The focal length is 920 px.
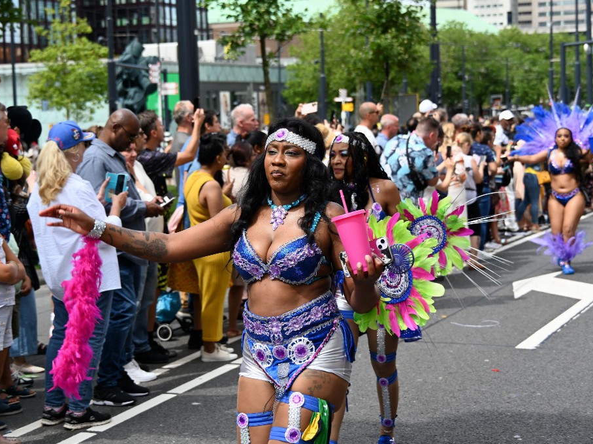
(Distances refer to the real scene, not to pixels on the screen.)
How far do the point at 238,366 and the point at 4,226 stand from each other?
7.51ft

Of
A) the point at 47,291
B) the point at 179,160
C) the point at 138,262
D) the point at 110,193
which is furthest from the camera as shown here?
the point at 47,291

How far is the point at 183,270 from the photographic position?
27.4ft

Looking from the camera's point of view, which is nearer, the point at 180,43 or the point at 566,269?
the point at 180,43

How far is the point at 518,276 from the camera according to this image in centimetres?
1209

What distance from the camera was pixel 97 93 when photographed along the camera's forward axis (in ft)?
180

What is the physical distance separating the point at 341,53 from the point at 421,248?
6594 centimetres

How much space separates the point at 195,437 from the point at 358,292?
2.43m

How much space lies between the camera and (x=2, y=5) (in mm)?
12619

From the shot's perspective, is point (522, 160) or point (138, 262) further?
point (522, 160)

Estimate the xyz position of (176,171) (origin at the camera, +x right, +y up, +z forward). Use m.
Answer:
(-1.51, 0.64, 11.57)

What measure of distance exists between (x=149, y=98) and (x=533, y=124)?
54865 millimetres

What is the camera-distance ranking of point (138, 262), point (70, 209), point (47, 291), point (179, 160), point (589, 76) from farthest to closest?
1. point (589, 76)
2. point (47, 291)
3. point (179, 160)
4. point (138, 262)
5. point (70, 209)

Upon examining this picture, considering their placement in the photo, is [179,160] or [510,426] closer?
[510,426]

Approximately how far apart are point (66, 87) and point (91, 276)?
50.2 metres

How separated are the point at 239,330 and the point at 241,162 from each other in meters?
1.67

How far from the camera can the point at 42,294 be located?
11692 millimetres

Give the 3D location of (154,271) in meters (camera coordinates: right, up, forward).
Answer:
(-1.20, -0.42, 7.79)

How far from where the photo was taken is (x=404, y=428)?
591 centimetres

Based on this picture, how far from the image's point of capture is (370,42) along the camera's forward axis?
80.9ft

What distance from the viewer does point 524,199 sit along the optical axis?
16.9 m

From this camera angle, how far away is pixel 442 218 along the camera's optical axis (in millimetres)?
5648

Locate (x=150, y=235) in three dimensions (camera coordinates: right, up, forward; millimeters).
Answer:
(-686, -64, 4330)
